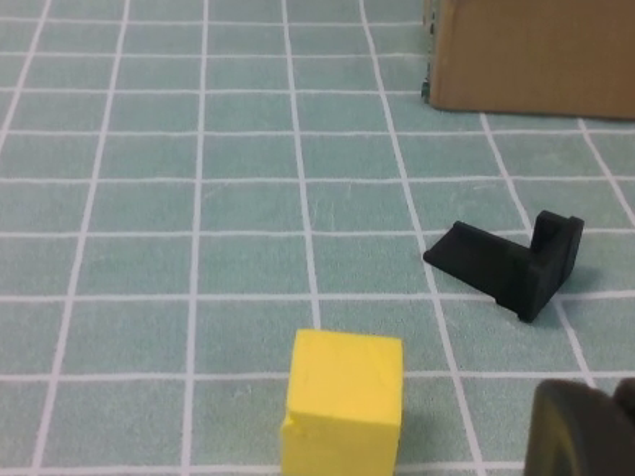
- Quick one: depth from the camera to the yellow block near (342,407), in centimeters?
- Approximately 25.9 cm
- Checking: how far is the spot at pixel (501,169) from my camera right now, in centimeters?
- Approximately 42.0 cm
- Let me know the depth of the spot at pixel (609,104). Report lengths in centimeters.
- Approximately 44.9 cm
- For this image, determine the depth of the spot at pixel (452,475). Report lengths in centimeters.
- Approximately 28.5 cm
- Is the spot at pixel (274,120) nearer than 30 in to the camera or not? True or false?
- True
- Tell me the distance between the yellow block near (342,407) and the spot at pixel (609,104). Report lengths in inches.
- Approximately 10.3 in
